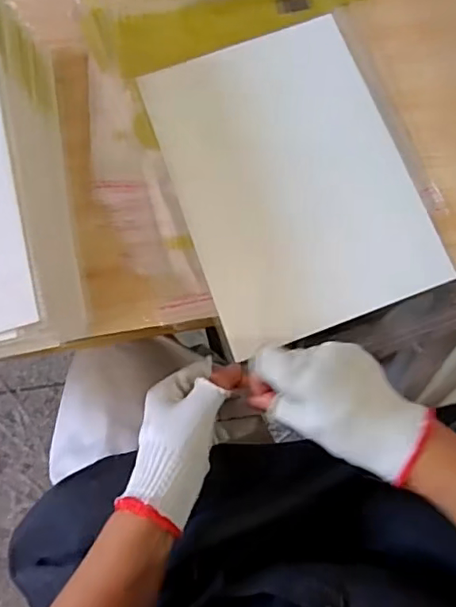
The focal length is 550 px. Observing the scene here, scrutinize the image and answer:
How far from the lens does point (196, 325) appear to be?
490mm

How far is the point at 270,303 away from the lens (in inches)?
19.31

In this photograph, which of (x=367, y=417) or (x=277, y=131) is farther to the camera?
(x=277, y=131)

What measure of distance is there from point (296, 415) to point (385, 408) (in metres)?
0.066

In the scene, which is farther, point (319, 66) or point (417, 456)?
point (319, 66)

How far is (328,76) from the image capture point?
49.4 centimetres

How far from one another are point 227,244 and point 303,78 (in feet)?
0.570

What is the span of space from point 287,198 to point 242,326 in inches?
4.92

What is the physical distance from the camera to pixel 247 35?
20.79 inches

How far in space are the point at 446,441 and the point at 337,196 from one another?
0.229 metres

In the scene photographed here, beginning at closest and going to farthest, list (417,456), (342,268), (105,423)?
1. (417,456)
2. (342,268)
3. (105,423)

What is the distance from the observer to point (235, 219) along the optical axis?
49.5cm

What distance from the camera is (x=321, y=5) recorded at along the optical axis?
52.4 cm

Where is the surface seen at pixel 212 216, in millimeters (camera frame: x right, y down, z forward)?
(-13, -80, 494)

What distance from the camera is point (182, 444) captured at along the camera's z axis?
1.372 ft

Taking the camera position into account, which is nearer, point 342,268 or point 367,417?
point 367,417

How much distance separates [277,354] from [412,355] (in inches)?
9.55

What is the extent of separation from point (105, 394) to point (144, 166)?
22.4 centimetres

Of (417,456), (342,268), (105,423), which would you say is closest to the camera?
(417,456)

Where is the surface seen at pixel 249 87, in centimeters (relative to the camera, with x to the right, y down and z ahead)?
(2.0, -20.2, 49.1)

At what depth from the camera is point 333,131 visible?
0.488m

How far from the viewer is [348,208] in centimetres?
49.2

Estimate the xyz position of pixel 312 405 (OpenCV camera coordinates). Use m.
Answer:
(0.062, 0.073, 0.404)
